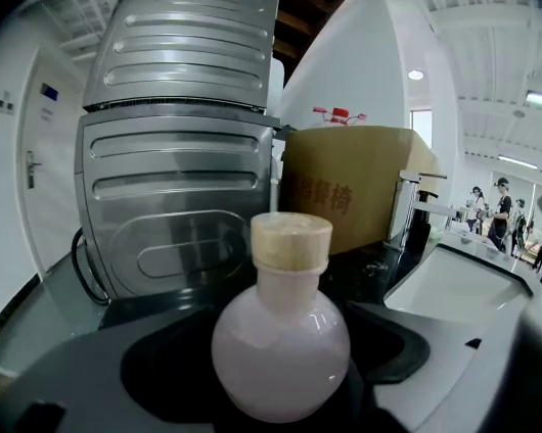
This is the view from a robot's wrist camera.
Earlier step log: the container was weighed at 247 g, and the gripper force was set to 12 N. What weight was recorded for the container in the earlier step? 247 g
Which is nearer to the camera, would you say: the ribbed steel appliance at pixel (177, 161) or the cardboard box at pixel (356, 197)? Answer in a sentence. Of the ribbed steel appliance at pixel (177, 161) and the cardboard box at pixel (356, 197), nearest the camera position is the ribbed steel appliance.
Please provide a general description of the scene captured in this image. A rounded, pale bottle with a wooden-looking stopper stands in the foreground, between dark parts at the bottom of the view. Behind it are stacked metallic units with ribbed panels, a brown cardboard box and a counter with a sink-like basin. Several people are visible in the bright, white-walled space in the background on the right.
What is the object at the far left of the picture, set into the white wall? It is a white door with a handle.
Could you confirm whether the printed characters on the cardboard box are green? The printed characters on the cardboard box are not green; they are reddish-brown.
